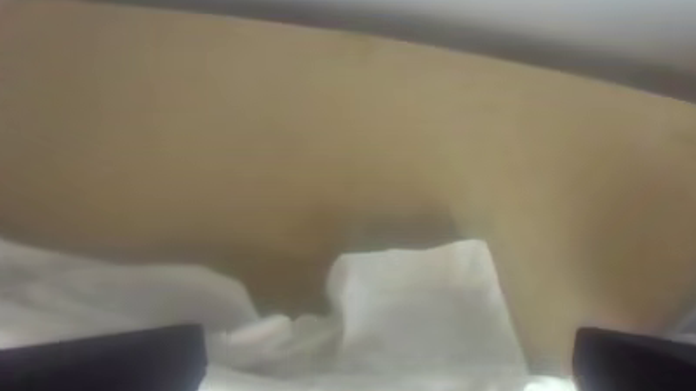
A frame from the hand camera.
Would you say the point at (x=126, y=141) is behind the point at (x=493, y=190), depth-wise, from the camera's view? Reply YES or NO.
YES
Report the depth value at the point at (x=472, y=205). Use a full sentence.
The scene depth at the point at (x=472, y=205) is 0.424 m.
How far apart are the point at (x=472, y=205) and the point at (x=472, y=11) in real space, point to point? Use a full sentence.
Taking depth into account, the point at (x=472, y=205) and the point at (x=472, y=11) are 0.288 m apart.
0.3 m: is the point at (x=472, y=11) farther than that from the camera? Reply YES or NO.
YES
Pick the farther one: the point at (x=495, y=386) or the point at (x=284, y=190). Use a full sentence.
As for the point at (x=495, y=386) and the point at (x=284, y=190), the farther away is the point at (x=284, y=190).
